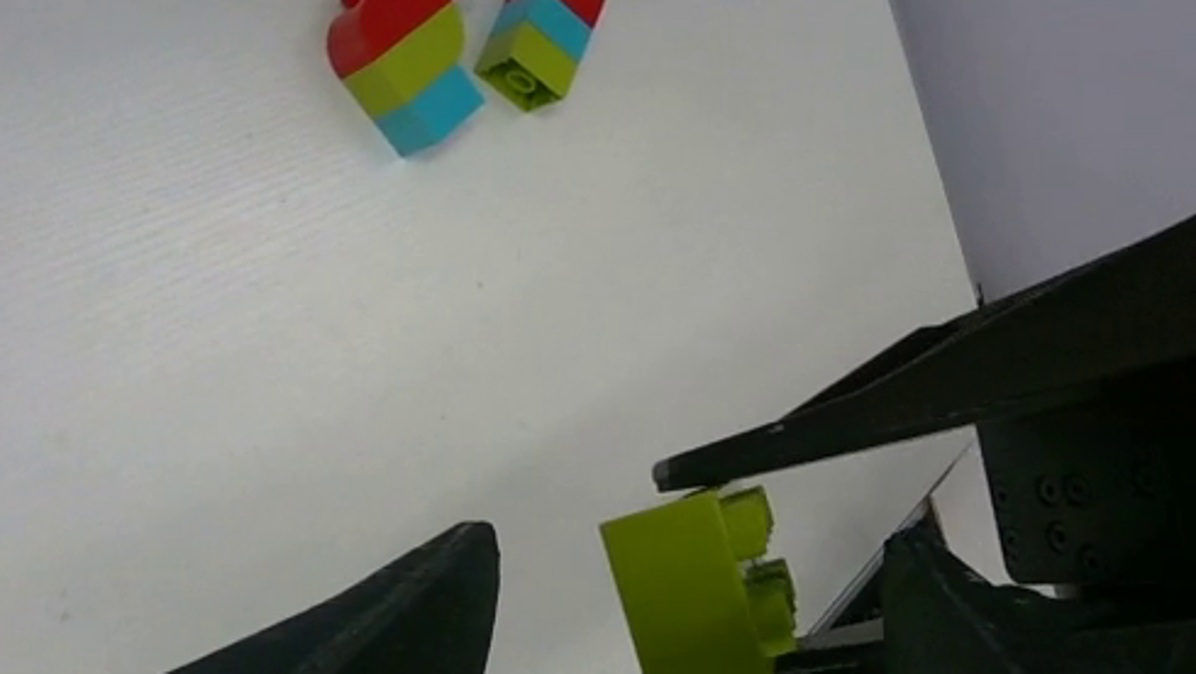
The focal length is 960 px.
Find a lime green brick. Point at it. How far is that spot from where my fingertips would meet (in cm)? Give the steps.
Where the fingertips would meet: at (682, 545), depth ≈ 14.9 cm
Lime green brick: at (523, 62), depth ≈ 40.8 cm
Forward = object depth - fingertip depth = 40.8 - 14.9 = 25.9 cm
Right of the fingertips ≈ -7.8 cm
Down from the fingertips ≈ -17.8 cm
Straight-line distance = √(forward² + right² + down²) = √(25.9² + (-7.8)² + (-17.8)²) = 32.4 cm
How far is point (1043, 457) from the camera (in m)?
0.20
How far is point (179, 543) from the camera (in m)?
0.34
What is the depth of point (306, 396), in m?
0.38
